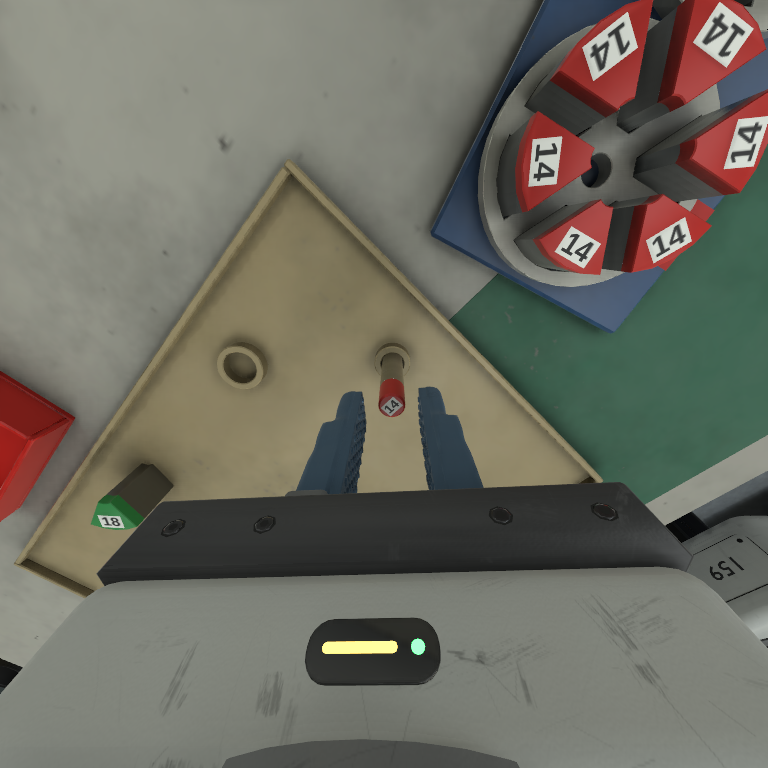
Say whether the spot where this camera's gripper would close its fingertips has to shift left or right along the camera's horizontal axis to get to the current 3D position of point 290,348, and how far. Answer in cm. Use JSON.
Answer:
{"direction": "left", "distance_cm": 7.1}

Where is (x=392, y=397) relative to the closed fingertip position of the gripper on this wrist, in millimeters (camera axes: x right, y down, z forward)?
(0, -5, -2)

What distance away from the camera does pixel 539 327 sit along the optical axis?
22.3 cm

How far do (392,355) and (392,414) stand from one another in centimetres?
6.1

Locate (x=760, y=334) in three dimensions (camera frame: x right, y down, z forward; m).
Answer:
(0.261, -0.034, 0.221)

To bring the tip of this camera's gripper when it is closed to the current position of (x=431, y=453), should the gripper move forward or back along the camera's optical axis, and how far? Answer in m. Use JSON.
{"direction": "back", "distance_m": 0.055}

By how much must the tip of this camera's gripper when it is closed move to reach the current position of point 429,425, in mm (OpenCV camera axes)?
(14, 5, -38)

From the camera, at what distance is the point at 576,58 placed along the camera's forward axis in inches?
4.83

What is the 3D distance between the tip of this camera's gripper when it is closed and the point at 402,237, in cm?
11.2

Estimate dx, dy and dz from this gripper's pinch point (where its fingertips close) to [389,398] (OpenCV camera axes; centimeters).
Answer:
(-0.1, -0.4, -0.1)

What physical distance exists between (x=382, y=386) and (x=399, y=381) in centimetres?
1.1

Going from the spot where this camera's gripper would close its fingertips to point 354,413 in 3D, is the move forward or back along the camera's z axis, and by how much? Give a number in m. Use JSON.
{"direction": "back", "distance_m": 0.024}

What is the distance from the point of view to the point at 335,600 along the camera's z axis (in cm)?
5.2

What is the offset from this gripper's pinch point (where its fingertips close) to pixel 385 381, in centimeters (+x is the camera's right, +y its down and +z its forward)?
(-0.3, -1.3, 1.5)

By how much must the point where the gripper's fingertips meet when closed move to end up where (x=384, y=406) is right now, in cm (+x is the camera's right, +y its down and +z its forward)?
(-0.4, 0.0, 0.0)

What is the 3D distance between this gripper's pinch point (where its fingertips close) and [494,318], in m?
0.109

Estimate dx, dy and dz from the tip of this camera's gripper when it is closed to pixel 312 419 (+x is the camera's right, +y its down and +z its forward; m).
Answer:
(-0.060, 0.017, 0.089)

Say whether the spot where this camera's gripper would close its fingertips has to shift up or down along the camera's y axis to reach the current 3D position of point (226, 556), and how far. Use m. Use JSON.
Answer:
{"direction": "down", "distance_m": 0.022}

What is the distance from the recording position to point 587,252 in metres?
0.150
